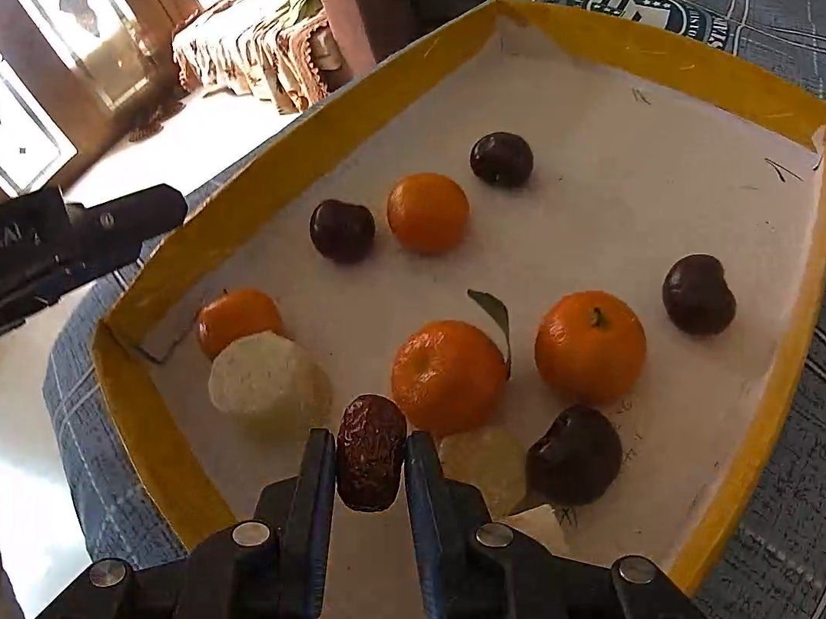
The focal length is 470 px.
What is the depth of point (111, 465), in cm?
18.0
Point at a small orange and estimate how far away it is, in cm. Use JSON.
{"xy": [238, 319], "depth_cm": 17.4}
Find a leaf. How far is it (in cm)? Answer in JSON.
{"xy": [495, 312], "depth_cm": 17.3}
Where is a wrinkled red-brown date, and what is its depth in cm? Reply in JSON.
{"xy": [369, 461], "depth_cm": 11.1}
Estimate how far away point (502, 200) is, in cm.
20.3
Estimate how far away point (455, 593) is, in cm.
6.7
